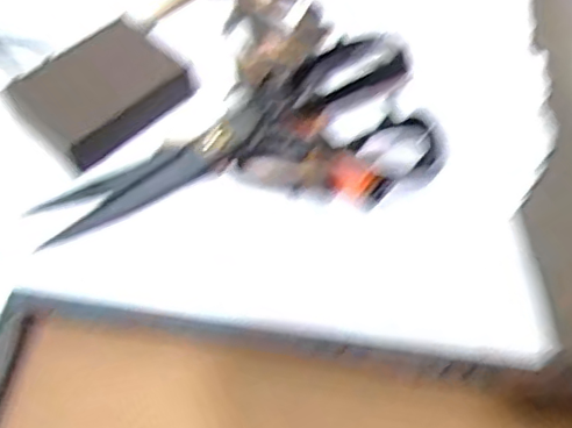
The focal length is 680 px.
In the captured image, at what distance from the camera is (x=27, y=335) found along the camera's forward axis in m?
0.304

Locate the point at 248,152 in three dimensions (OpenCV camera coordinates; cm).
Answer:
(-2.2, -3.5, 39.3)

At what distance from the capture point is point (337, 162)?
38.2 centimetres

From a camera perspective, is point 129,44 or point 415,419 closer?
point 415,419

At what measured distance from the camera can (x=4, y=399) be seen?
0.978 feet

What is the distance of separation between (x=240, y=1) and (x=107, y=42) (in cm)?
9.5

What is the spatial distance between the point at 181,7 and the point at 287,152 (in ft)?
0.527

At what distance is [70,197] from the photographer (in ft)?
1.274

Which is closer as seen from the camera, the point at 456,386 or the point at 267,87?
the point at 456,386

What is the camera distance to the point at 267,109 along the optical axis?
401 mm

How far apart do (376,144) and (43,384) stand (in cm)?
21.5

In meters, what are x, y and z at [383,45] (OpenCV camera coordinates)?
(0.060, -0.105, 0.424)

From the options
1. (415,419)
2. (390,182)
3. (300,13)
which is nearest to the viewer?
(415,419)

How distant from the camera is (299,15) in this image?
467 millimetres

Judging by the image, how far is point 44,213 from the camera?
38.8 cm

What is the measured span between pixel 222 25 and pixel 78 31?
28.7 cm

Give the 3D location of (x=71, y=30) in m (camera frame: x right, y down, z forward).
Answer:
(-0.221, -0.189, 0.704)

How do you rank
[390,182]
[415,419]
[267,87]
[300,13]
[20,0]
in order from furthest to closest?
[20,0] → [300,13] → [267,87] → [390,182] → [415,419]

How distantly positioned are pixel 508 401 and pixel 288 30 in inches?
11.26

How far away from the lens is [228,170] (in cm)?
39.2

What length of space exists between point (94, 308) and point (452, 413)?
0.165 metres

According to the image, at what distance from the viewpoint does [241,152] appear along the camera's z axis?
39.2cm

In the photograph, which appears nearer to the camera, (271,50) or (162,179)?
(162,179)
